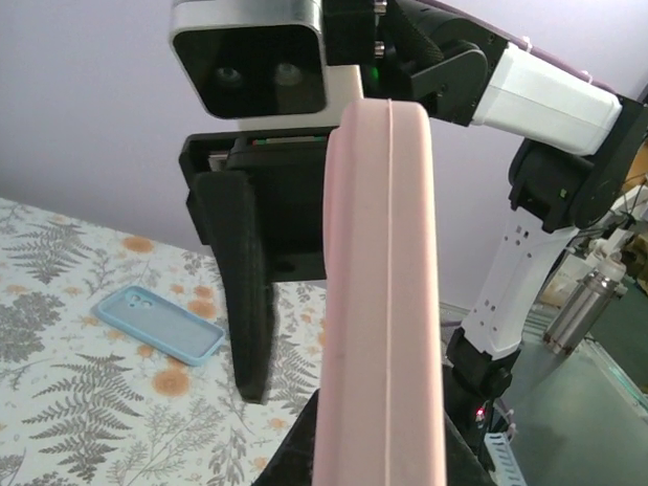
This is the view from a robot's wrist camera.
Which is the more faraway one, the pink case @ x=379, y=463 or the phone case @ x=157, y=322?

phone case

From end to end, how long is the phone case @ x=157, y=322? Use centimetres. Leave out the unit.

15.6

